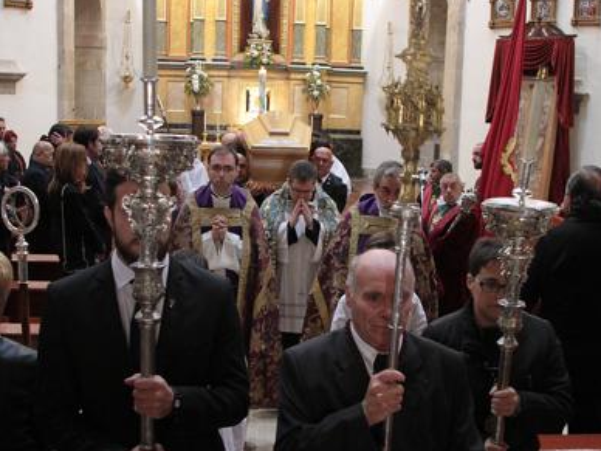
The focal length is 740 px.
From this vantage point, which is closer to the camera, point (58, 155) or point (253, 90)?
point (58, 155)

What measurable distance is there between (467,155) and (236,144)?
6.47m

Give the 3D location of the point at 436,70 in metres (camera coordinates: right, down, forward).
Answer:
(2.98, -3.40, 16.13)

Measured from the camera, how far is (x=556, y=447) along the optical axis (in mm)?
2740

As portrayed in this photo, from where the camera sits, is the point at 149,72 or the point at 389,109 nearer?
the point at 149,72

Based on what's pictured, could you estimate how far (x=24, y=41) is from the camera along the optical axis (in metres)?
11.9

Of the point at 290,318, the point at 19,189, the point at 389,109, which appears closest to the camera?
the point at 389,109

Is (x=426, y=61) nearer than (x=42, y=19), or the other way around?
(x=426, y=61)

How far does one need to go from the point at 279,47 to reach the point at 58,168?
610 inches

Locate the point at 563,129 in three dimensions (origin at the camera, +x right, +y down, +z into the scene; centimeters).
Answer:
(367, -134, 1023)

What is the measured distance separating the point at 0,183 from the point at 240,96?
13.2 meters

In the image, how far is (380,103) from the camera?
18.7 meters

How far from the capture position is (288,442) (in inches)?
76.1

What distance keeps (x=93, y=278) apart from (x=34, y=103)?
36.0 feet

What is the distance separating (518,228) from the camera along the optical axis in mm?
1806

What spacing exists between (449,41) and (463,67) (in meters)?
0.59

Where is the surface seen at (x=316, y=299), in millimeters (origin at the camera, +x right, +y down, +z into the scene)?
(101, 453, 4529)

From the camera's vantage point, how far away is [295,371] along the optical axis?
1985 mm

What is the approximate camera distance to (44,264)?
18.0 ft

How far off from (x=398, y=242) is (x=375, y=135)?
1758 centimetres

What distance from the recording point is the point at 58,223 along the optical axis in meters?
5.13

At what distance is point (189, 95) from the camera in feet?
60.7

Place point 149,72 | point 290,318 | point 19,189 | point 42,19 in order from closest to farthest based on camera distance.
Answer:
1. point 149,72
2. point 19,189
3. point 290,318
4. point 42,19
